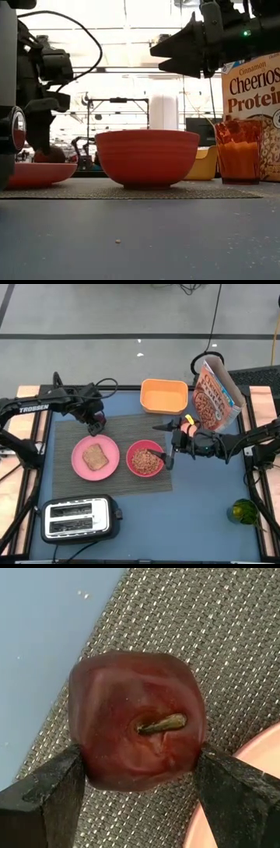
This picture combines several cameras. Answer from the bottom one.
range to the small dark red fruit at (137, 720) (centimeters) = 8.8
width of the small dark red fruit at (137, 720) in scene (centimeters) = 5.1
